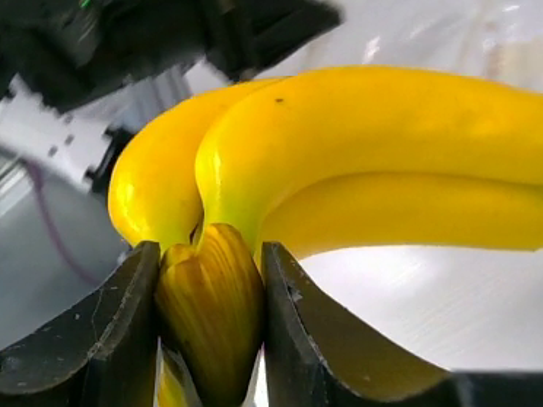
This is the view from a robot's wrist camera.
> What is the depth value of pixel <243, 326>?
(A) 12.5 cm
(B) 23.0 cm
A
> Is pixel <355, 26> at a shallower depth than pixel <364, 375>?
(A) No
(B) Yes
A
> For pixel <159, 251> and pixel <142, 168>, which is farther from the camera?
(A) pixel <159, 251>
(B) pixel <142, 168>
B
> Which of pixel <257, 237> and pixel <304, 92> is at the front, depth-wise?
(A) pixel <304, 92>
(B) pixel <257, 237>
B
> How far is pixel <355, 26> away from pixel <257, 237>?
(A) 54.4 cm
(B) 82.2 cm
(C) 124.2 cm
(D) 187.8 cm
A
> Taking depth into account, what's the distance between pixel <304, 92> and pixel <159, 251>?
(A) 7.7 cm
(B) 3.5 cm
A
